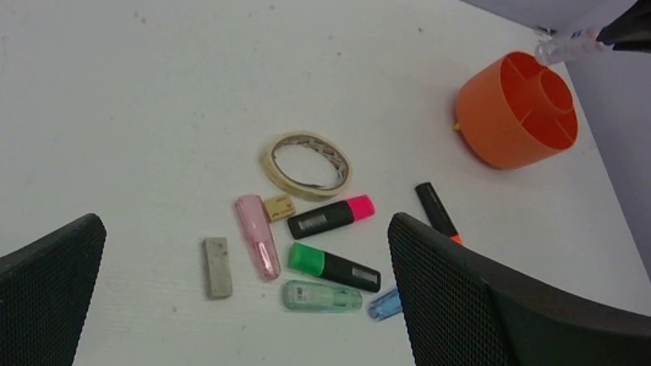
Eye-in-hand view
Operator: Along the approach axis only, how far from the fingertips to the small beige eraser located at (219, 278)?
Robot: 13.3cm
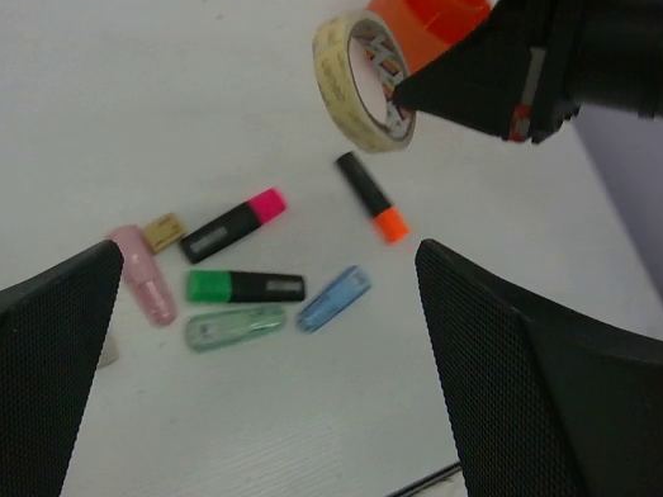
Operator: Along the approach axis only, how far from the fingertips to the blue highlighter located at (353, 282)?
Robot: 16.6cm
